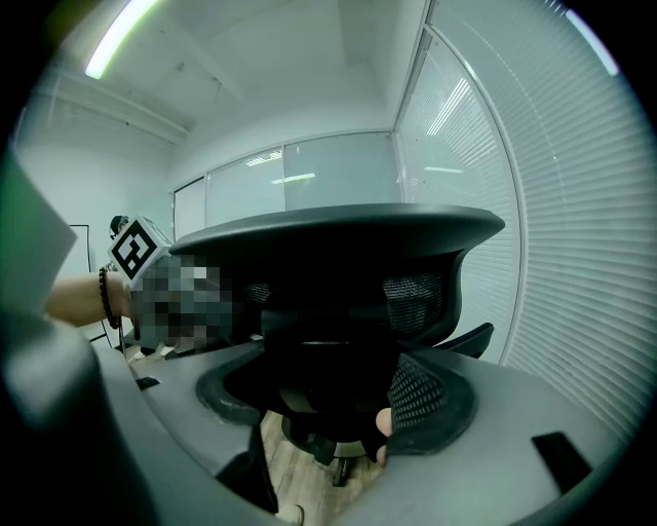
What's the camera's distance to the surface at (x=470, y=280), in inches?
Estimated at 24.1 inches.

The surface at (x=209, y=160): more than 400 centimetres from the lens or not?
No.

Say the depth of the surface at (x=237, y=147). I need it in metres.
1.690 metres from the camera.

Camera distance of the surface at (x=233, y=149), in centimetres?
Maybe 170.1 centimetres.

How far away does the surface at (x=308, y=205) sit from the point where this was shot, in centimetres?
The camera is 162.6 centimetres from the surface at (x=308, y=205).

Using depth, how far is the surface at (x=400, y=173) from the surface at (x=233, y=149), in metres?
About 2.238 metres.

